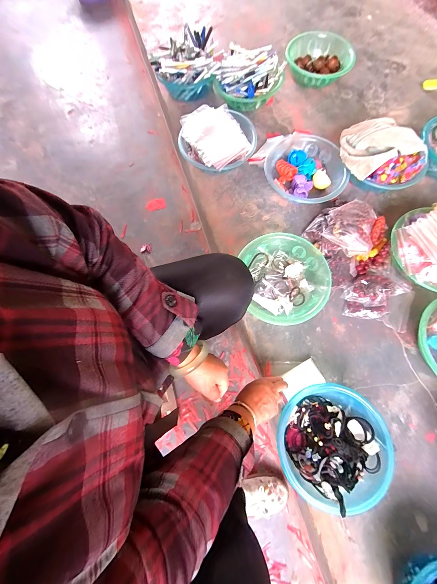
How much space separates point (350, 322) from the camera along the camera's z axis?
0.613 metres

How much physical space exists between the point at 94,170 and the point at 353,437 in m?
1.359

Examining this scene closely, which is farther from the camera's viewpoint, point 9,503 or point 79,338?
point 79,338

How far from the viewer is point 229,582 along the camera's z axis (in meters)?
0.280

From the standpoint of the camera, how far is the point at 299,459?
50.5 cm

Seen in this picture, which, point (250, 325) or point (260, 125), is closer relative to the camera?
point (250, 325)

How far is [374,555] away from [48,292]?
2.521 ft

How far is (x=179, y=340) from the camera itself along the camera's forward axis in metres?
0.345

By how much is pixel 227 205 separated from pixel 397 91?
0.775 metres

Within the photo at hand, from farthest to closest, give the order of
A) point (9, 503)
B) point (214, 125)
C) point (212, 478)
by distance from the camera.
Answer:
point (214, 125) → point (212, 478) → point (9, 503)

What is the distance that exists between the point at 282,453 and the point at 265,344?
232mm

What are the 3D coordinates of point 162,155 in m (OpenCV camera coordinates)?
(-0.254, -0.615, 1.044)

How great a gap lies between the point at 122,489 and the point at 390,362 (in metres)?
0.644

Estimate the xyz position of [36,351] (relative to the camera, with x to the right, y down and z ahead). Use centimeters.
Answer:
(-13.6, 4.4, 17.3)

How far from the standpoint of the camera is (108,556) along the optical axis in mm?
184

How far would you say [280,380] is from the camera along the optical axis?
1.724ft

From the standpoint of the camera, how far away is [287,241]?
624mm

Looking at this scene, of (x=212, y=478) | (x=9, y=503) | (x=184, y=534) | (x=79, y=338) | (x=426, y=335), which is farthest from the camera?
(x=426, y=335)

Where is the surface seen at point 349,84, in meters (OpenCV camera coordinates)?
(0.476, -0.749, 0.838)

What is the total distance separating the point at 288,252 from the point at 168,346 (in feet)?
1.478

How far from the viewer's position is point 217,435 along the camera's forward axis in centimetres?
37.3

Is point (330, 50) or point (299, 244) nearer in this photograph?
point (299, 244)

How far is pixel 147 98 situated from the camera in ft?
3.784
